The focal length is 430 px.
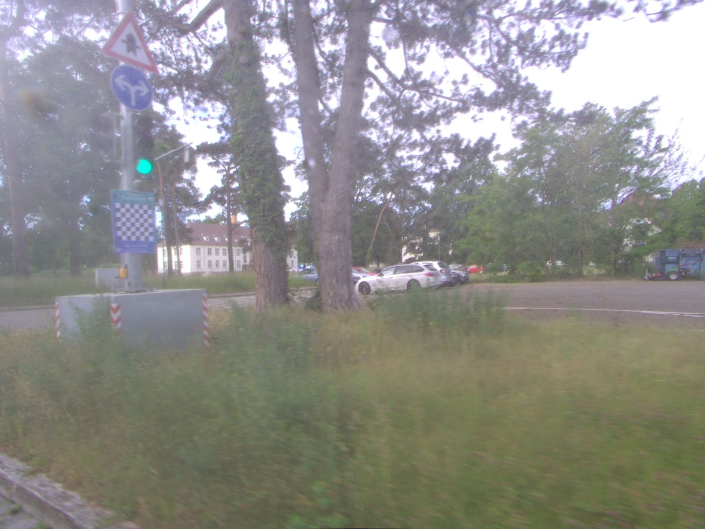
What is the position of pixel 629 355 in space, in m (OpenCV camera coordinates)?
(2.97, 0.94, 4.59)

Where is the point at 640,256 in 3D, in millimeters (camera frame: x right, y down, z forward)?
(16323, -420, 24301)

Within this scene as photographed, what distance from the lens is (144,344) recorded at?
15.9 ft

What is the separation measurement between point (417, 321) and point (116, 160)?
482 centimetres

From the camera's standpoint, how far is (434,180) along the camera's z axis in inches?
583

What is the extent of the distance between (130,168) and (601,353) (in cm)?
664

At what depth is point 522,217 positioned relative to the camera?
2609cm

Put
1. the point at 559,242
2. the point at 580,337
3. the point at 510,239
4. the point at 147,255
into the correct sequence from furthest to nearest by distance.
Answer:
1. the point at 510,239
2. the point at 559,242
3. the point at 147,255
4. the point at 580,337

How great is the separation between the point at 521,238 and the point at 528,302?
13651 mm

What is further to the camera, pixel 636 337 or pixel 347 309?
pixel 347 309

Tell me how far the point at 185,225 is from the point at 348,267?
233 feet

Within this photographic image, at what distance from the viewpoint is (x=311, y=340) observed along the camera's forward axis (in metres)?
5.27

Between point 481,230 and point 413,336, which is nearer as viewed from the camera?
point 413,336

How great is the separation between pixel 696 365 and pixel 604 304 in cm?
748

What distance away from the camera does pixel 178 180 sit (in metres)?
59.0

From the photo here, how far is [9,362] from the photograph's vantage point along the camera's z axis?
4989 millimetres

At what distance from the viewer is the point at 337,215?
924cm

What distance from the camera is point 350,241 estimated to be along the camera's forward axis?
30.8 feet

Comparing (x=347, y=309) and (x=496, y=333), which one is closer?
(x=496, y=333)

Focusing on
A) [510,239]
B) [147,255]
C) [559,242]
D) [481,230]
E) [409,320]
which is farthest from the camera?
[481,230]

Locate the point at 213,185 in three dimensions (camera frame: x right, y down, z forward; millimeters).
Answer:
(-12533, -6793, 39319)

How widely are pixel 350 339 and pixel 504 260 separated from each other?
939 inches

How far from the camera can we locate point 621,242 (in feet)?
82.7
